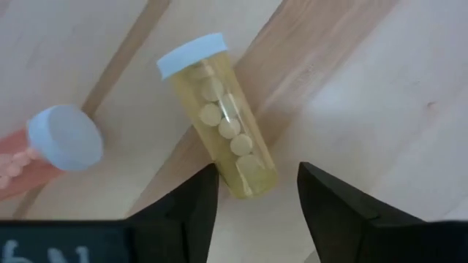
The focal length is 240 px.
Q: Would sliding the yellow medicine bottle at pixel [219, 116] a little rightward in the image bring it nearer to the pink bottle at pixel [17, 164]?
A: No
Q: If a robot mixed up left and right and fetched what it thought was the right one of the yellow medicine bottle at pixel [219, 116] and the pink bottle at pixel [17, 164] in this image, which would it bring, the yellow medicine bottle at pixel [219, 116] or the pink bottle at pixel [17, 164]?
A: The pink bottle
